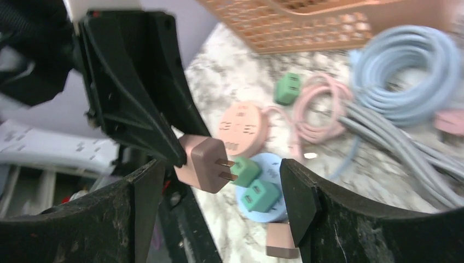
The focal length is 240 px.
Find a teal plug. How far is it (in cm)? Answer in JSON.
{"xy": [261, 195], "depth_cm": 31.3}
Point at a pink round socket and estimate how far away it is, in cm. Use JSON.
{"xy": [244, 125], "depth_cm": 43.8}
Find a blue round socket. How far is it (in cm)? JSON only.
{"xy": [268, 160], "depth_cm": 37.9}
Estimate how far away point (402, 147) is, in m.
0.246
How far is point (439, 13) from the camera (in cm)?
25.5
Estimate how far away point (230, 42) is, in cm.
60.7
